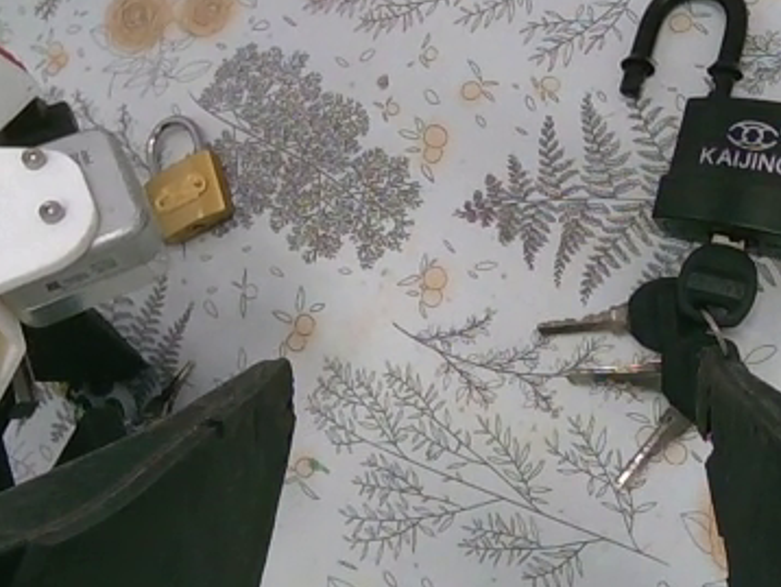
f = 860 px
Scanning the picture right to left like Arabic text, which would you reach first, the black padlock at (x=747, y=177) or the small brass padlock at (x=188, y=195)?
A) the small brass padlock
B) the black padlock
B)
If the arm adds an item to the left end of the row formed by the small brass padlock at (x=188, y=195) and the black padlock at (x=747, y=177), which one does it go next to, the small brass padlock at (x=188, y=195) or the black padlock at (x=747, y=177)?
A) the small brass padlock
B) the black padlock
A)
